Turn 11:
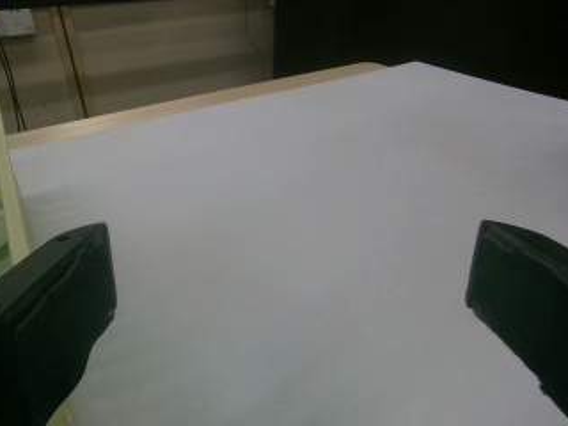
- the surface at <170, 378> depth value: 18 centimetres.
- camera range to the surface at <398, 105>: 49 centimetres.
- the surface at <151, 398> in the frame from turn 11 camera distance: 17 centimetres.
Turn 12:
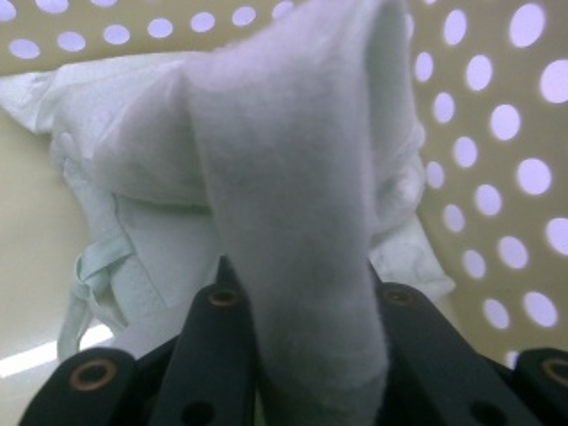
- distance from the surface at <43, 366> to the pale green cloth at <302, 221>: 10 centimetres.
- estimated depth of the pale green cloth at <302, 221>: 7 centimetres.
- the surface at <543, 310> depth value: 10 centimetres.
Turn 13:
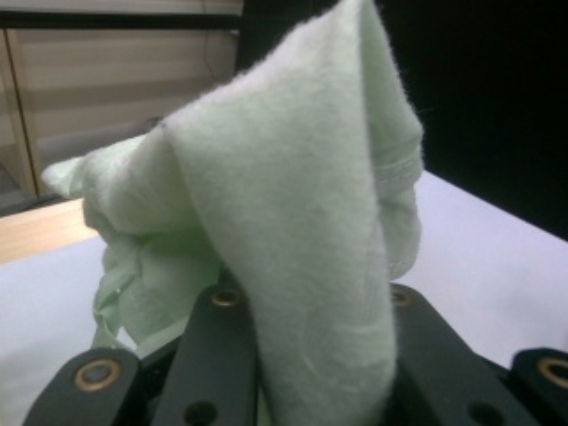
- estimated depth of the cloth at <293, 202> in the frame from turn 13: 7 centimetres.
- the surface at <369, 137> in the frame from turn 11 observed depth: 41 centimetres.
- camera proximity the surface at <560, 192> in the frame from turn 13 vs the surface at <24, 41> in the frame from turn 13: The surface at <560, 192> in the frame from turn 13.
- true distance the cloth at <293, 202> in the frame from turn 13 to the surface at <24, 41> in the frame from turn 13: 145 centimetres.
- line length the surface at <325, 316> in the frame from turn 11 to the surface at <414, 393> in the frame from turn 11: 6 centimetres.
